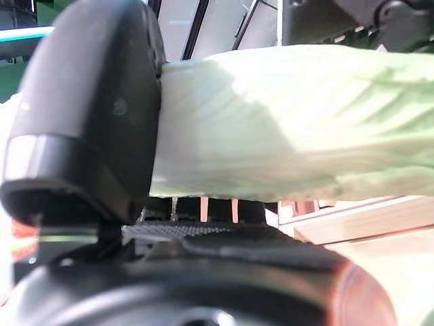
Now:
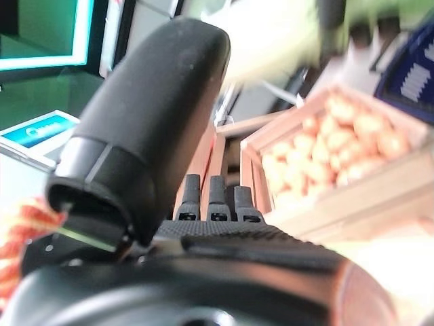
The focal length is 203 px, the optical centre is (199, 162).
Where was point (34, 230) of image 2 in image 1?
hidden
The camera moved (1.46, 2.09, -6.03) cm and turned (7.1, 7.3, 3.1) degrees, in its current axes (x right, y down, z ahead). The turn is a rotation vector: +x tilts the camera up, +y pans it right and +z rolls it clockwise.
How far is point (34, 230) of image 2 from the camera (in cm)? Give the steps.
Same point in image 1: hidden, so can't triangulate
Estimated depth: about 35.1 cm
